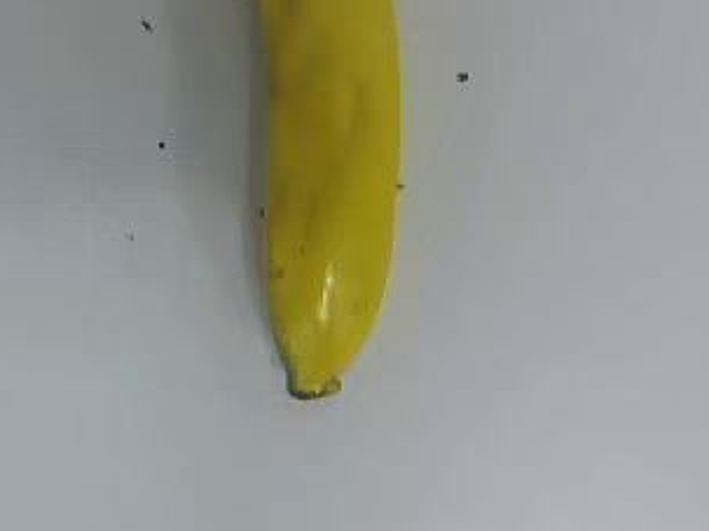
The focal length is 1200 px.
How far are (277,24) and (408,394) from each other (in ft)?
0.349

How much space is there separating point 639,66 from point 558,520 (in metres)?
0.130

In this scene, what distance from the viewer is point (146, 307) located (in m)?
0.335

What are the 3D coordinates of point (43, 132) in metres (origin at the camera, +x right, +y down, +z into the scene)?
(-0.085, -0.036, 0.337)

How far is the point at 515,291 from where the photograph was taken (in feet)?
1.099

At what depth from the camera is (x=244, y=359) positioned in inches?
13.18

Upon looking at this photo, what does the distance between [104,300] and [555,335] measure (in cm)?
12.6

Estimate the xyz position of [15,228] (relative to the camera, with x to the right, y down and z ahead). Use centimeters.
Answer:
(-9.3, -1.0, 33.6)

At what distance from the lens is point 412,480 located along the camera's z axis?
0.333 m

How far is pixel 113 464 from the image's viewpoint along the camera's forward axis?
334 mm

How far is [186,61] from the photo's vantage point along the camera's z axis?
0.338 meters

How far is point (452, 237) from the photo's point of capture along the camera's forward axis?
0.336 m

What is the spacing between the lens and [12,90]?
338 mm

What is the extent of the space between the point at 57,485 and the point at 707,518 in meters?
0.182

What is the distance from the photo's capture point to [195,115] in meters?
0.337

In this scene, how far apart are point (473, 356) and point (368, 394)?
3.1 cm

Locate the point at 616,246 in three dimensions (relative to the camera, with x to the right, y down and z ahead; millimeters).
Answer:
(74, -5, 335)

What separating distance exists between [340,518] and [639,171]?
0.423 ft
